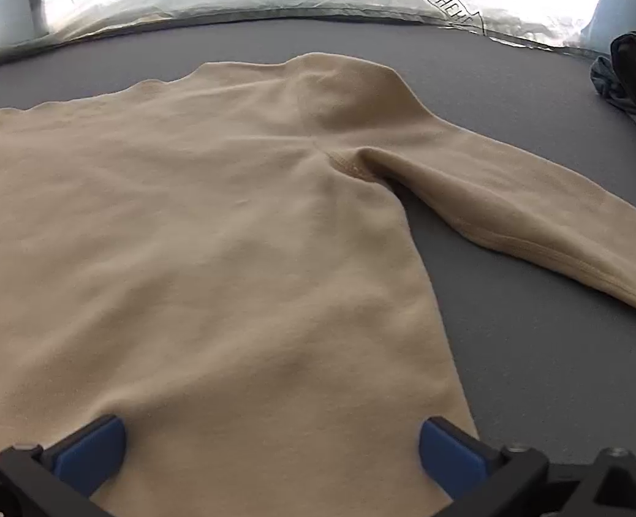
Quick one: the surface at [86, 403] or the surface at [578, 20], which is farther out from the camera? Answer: The surface at [578, 20], I'd say.
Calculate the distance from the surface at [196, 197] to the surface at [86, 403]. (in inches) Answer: Somewhere around 4.7 in.
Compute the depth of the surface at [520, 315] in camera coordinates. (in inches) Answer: Roughly 7.8 in from the viewpoint.
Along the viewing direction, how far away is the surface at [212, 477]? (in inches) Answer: 5.0 in.
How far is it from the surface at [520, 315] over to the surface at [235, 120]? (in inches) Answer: They're about 8.1 in apart.
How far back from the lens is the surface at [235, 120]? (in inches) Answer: It's 11.2 in away.
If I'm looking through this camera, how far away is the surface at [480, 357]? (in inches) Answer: Roughly 7.1 in.
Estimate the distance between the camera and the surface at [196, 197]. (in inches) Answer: Depth: 8.8 in.
